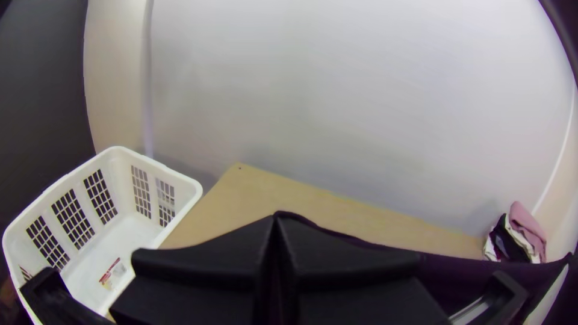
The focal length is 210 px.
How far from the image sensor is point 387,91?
1.519 ft

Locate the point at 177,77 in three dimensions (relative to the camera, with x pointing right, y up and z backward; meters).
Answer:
(-0.318, 0.291, -0.584)

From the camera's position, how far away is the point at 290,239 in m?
0.065

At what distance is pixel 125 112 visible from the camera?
0.686 meters

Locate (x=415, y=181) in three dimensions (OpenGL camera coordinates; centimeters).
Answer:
(45.0, -4.8, -55.3)

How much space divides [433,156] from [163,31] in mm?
950

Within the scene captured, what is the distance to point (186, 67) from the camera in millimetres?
560

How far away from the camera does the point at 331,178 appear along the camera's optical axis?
0.632 m

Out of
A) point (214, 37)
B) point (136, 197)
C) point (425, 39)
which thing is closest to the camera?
point (425, 39)

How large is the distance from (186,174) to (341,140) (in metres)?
0.592

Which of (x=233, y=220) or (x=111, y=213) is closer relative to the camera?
(x=233, y=220)

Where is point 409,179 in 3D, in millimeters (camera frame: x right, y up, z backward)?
(425, -39, -556)

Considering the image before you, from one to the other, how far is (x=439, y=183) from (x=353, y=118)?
0.381m

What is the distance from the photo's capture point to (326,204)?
1.696 ft

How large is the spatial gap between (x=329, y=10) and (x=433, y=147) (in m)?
0.485

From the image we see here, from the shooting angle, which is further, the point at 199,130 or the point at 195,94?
the point at 199,130

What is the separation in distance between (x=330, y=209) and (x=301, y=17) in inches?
19.54

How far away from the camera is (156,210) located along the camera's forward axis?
59.9 cm

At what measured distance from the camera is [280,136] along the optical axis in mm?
611

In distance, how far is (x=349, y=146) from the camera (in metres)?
0.570

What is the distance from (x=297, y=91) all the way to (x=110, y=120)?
0.860m

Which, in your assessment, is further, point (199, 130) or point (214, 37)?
point (199, 130)

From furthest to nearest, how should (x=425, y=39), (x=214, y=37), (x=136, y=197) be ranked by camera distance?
1. (x=136, y=197)
2. (x=214, y=37)
3. (x=425, y=39)
